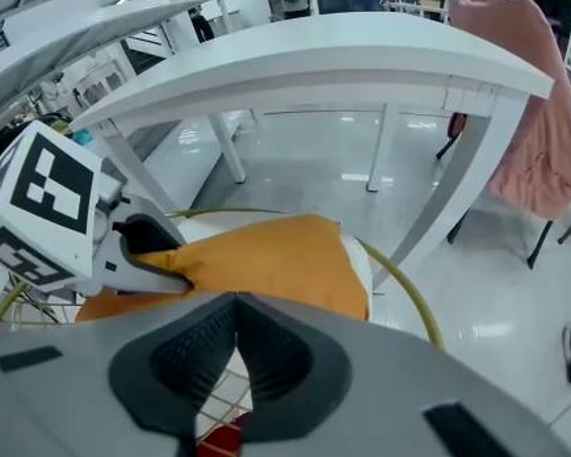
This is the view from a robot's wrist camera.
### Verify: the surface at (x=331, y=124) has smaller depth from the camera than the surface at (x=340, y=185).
No

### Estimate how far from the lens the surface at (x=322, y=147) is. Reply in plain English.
Relative to the camera, the surface at (x=322, y=147) sits at a depth of 1.231 m.

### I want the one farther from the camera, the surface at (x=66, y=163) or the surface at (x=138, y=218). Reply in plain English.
Seen from the camera, of the surface at (x=66, y=163) and the surface at (x=138, y=218) the further one is the surface at (x=138, y=218).

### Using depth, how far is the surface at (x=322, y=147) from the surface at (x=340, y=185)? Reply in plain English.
A string stretched from the surface at (x=322, y=147) to the surface at (x=340, y=185) would measure 0.357 m.

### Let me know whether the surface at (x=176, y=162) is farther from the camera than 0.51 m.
Yes

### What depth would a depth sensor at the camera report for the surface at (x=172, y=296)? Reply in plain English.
The camera depth at the surface at (x=172, y=296) is 0.175 m.

